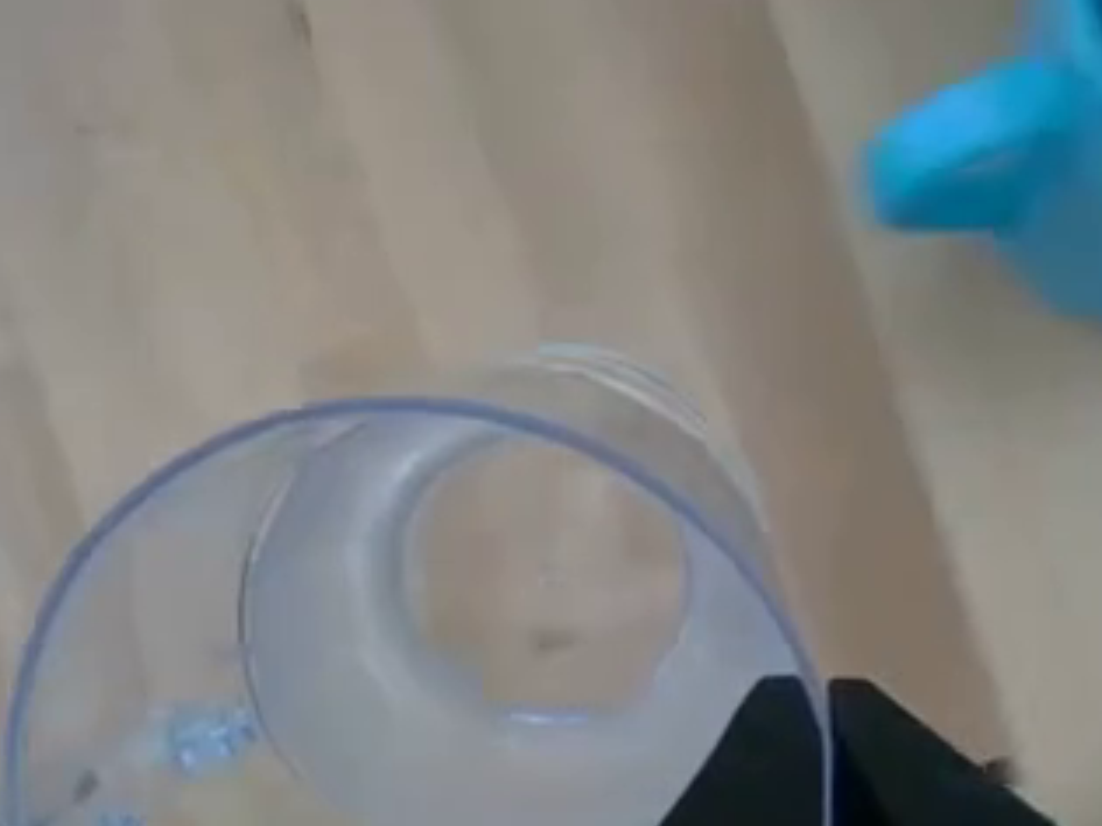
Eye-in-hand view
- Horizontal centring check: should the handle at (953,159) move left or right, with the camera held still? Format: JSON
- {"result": "left"}
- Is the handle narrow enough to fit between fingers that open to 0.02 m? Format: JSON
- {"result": false}
